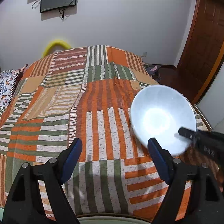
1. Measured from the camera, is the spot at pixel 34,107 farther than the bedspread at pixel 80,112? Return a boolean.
True
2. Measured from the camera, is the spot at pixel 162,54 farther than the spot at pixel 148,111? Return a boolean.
True
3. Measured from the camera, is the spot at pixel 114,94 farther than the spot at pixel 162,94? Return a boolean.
True
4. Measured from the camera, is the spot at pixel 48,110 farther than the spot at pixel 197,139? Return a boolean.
True
